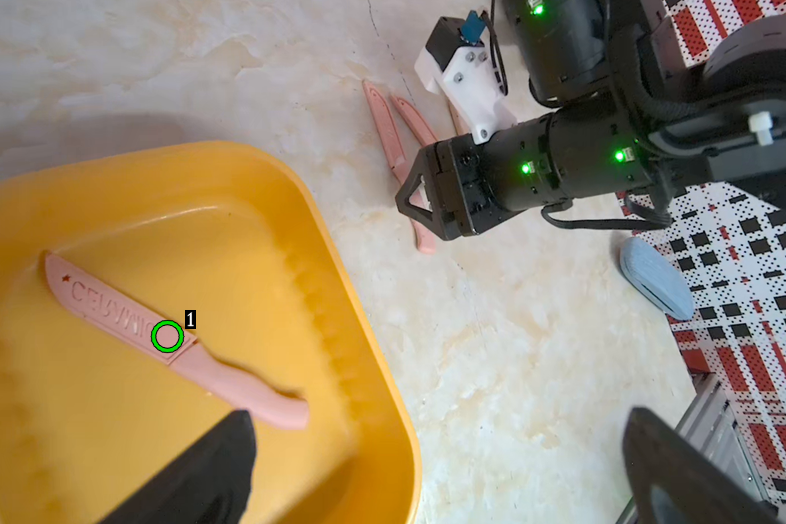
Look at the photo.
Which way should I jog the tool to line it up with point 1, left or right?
left
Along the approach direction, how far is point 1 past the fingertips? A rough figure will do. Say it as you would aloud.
eleven centimetres
